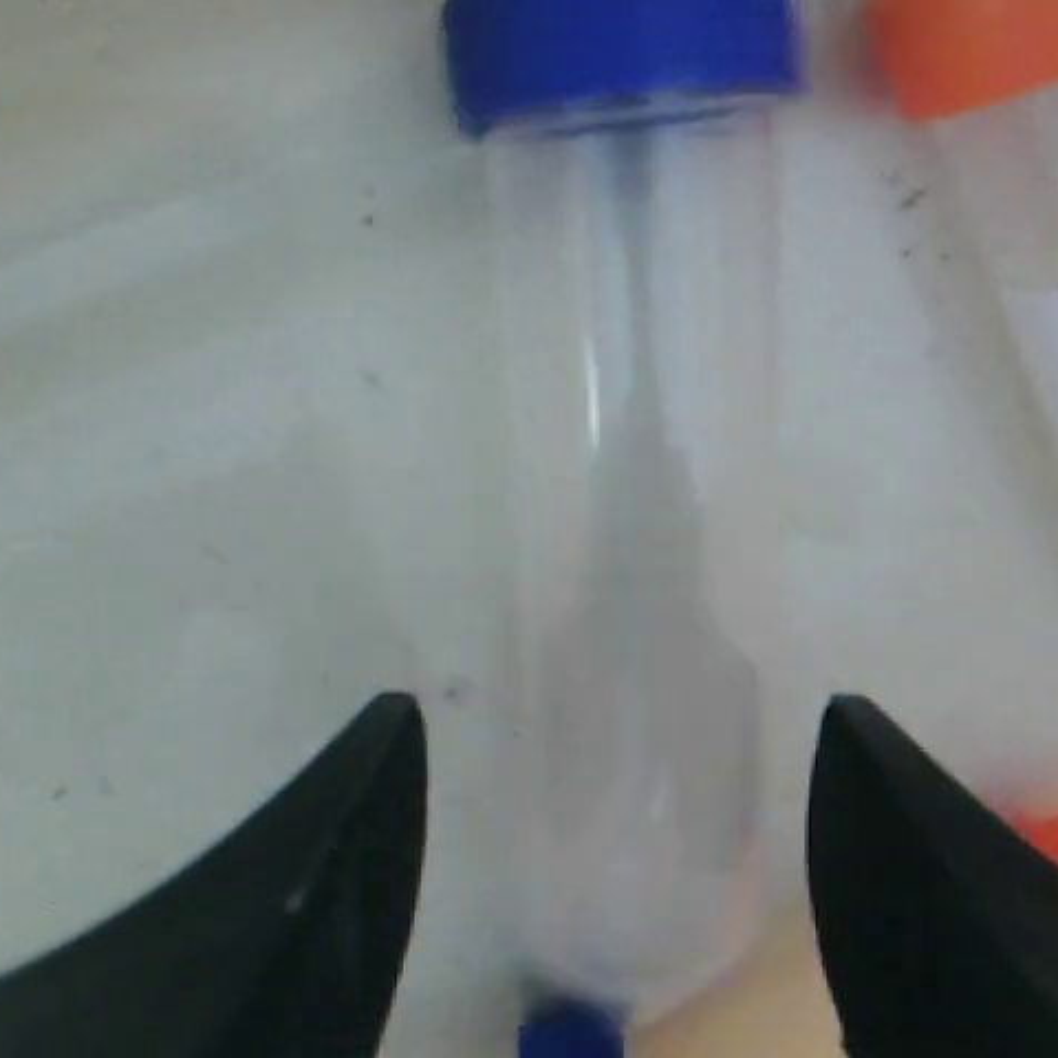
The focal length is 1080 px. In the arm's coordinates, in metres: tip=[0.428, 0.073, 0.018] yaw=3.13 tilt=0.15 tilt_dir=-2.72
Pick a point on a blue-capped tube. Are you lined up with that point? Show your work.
Blue-capped tube: pixel (627, 441)
Spot straight below the gripper: (610, 701)
Error right in the picture ≈ 0.002 m
Error up in the picture ≈ 0.033 m
Picture right, in the arm's axes = (cos(yaw), sin(yaw)) = (cos(3.13), sin(3.13)) = (-1.000, 0.012)
Picture up, in the arm's axes = (-sin(yaw), cos(yaw)) = (-0.012, -1.000)
Move = error right × picture right + error up × picture up = 0.002 × (-1.000, 0.012) + 0.033 × (-0.012, -1.000) = (-0.002, -0.033) m
New position = tip + move = (0.428, 0.073) + (-0.002, -0.033) = (0.426, 0.040) m
Length of the move = √((-0.002)² + (-0.033)²) = 0.033 m
Lined up (within 0.02 m)? 0.033 ≥ 0.02, so no
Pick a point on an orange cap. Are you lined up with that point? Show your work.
Orange cap: pixel (988, 42)
Spot straight below the gripper: (610, 701)
Error right in the picture ≈ 0.035 m
Error up in the picture ≈ 0.076 m
Picture right, in the arm's axes = (cos(yaw), sin(yaw)) = (cos(3.13), sin(3.13)) = (-1.000, 0.012)
Picture up, in the arm's axes = (-sin(yaw), cos(yaw)) = (-0.012, -1.000)
Move = error right × picture right + error up × picture up = 0.035 × (-1.000, 0.012) + 0.076 × (-0.012, -1.000) = (-0.036, -0.076) m
New position = tip + move = (0.428, 0.073) + (-0.036, -0.076) = (0.392, -0.003) m
Length of the move = √((-0.036)² + (-0.076)²) = 0.084 m
Lined up (within 0.02 m)? 0.084 ≥ 0.02, so no
